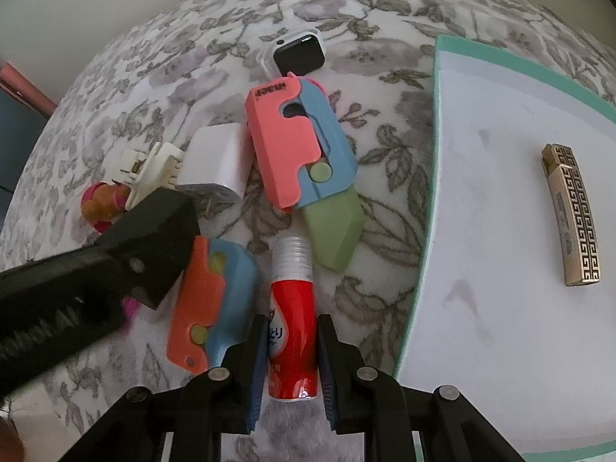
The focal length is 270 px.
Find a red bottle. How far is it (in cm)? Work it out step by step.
Pixel: (292, 325)
Opposite edges: (271, 317), (315, 317)
Size in pixels = 315 - 271 = 44 px
True size ≈ 1.8 cm
Depth = focal length × true size / size in pixels = 270 × 1.8 / 44 = 11.0 cm
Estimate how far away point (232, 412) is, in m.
0.065
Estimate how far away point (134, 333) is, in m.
0.158
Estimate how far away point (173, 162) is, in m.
0.156
